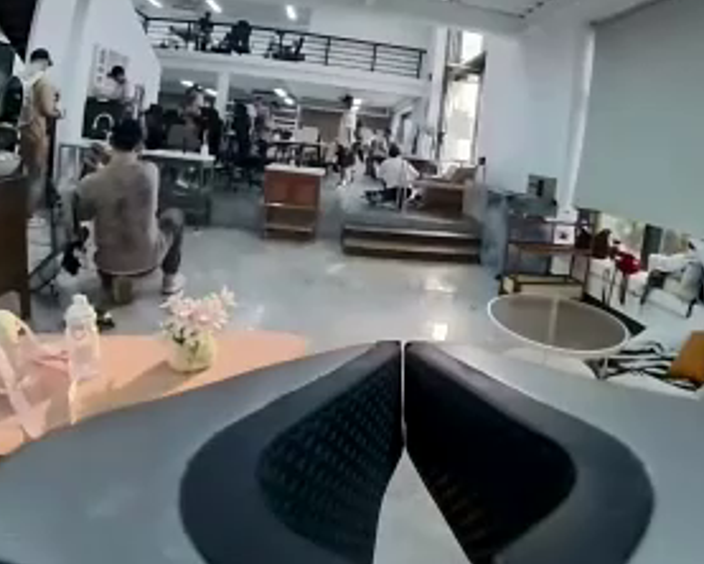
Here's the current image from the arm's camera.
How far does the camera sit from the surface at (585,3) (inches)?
In camera coordinates, the surface at (585,3) has a depth of 90.5 in.
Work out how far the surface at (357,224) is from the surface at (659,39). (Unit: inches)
The straight-line distance between the surface at (357,224) and the surface at (659,39) is 129.9 in.
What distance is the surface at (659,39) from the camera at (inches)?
Seen from the camera, the surface at (659,39) lies at a depth of 75.4 in.
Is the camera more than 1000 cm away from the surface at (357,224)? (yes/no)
no
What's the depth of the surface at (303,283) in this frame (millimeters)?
The camera is separated from the surface at (303,283) by 2924 mm.
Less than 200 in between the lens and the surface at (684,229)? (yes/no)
yes
